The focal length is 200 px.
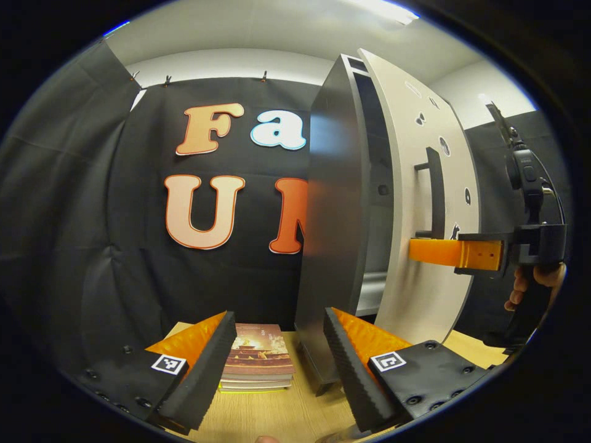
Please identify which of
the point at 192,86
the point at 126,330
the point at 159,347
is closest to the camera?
the point at 159,347

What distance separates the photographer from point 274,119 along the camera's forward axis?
746 mm

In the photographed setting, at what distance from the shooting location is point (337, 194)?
14.60 inches

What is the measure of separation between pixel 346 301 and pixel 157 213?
28.90 inches

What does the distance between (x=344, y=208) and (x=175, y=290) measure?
723 millimetres

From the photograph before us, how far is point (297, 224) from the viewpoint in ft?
2.306

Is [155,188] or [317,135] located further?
[155,188]

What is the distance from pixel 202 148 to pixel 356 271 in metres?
0.735

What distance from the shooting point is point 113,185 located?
0.560 m

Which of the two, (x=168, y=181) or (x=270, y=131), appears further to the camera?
(x=270, y=131)

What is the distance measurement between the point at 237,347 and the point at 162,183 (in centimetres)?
71.4

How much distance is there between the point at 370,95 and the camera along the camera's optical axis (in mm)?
438

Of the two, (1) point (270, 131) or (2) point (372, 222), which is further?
(1) point (270, 131)

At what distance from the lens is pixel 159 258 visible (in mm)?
628

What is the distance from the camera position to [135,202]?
23.85 inches

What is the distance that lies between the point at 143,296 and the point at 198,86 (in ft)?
3.824

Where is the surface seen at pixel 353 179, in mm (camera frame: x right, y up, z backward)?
(95, 78, -307)

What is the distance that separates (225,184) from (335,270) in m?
0.528

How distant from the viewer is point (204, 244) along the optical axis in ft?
2.140

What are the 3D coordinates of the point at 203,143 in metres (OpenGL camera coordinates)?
(-0.362, 0.361, -0.674)

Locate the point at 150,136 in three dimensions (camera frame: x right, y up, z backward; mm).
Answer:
(-632, 440, -625)

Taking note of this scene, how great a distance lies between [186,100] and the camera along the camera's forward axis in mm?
667

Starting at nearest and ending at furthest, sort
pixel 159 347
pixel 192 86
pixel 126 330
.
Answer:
pixel 159 347 < pixel 126 330 < pixel 192 86
